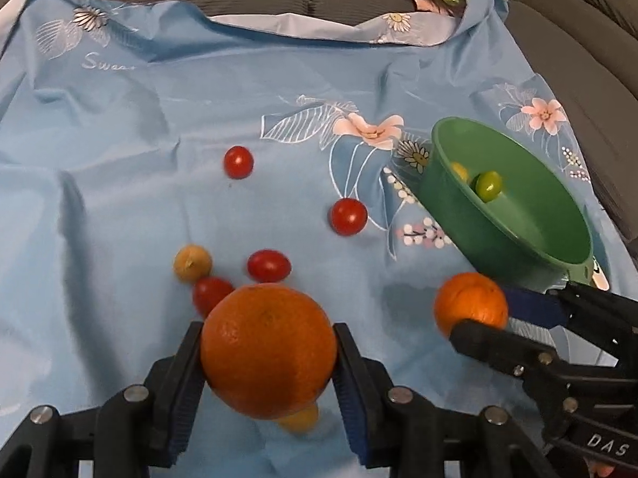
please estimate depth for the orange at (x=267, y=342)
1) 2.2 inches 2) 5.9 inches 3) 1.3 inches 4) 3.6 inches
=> 4) 3.6 inches
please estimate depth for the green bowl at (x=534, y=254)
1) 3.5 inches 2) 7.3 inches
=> 2) 7.3 inches
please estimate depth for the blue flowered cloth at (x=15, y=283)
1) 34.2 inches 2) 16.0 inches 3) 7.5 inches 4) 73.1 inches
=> 3) 7.5 inches
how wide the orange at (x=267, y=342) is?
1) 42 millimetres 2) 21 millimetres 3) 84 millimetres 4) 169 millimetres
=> 1) 42 millimetres
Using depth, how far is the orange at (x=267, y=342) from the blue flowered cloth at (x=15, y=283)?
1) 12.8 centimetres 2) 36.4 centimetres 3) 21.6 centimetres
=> 3) 21.6 centimetres
